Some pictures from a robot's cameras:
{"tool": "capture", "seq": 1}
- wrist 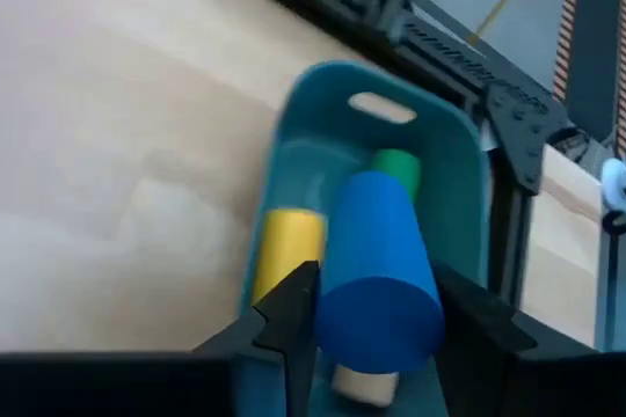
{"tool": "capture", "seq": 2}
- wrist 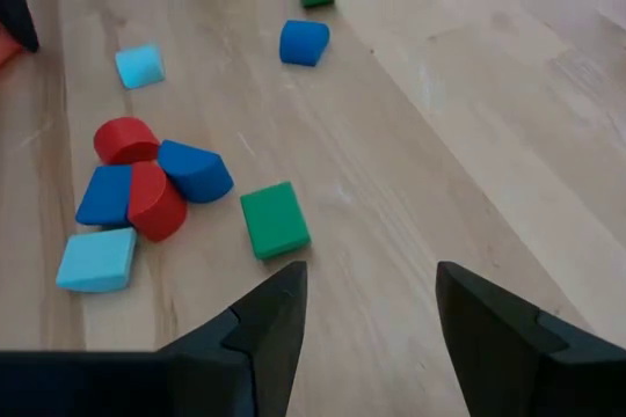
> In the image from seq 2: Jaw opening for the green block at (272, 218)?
1.2 inches
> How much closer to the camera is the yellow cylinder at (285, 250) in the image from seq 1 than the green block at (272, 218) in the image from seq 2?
1.6 inches
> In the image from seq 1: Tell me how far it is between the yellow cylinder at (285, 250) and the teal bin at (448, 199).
3.6 inches
